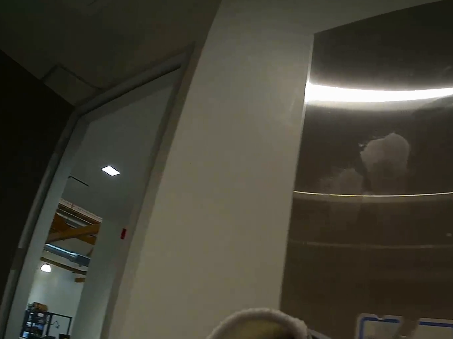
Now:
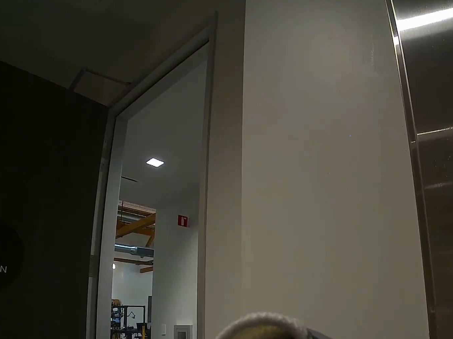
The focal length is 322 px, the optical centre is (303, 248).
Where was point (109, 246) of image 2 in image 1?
[39, 242]
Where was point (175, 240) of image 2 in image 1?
[110, 252]
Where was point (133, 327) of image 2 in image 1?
[55, 337]
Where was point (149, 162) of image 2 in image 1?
[105, 169]
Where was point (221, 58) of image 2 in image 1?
[186, 85]
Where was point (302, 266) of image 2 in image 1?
[187, 284]
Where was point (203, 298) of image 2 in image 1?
[112, 311]
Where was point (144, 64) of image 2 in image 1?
[117, 75]
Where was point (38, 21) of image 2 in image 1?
[30, 8]
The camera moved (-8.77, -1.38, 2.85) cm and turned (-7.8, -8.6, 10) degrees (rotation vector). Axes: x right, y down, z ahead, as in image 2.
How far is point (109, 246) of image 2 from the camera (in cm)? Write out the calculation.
Same point in image 1: (39, 242)
Lens distortion: too large to triangulate
Estimated depth ≈ 161.4 cm
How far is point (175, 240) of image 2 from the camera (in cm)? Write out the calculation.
Same point in image 1: (110, 252)
Lens distortion: too large to triangulate
Estimated depth ≈ 379.9 cm
